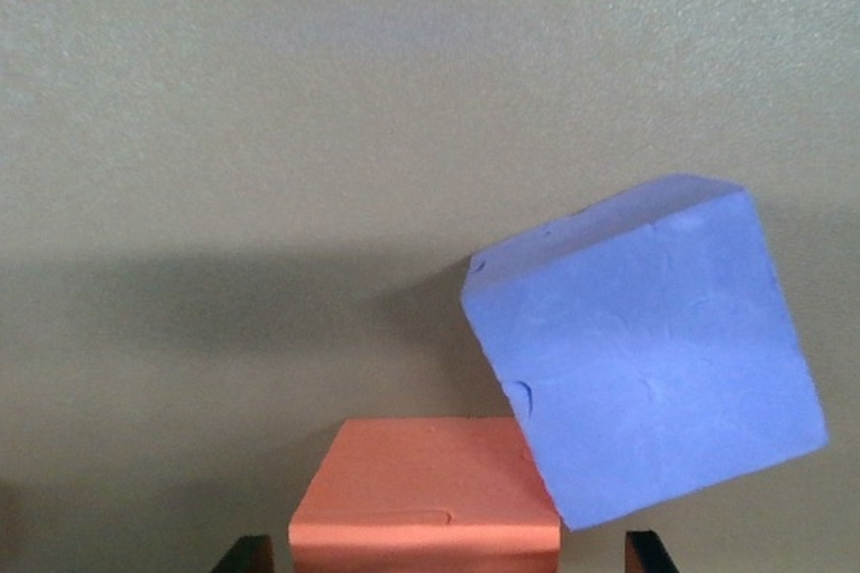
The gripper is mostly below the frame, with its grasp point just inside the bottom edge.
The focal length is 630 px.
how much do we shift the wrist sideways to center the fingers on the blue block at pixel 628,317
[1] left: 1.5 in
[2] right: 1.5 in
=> [2] right: 1.5 in
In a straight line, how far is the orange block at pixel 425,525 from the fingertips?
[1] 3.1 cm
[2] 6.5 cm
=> [1] 3.1 cm
